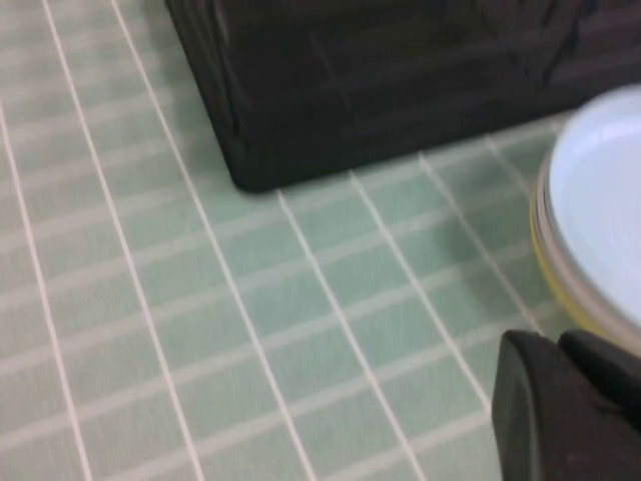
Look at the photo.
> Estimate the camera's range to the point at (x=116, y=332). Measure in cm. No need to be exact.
It's about 33 cm away.
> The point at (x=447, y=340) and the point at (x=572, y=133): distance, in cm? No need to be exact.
Somewhere around 14 cm.
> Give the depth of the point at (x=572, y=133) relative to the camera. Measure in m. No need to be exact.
I'd say 0.35 m.
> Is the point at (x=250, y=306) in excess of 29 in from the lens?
no
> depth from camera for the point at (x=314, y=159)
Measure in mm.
About 374 mm.
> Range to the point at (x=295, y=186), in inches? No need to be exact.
15 in.
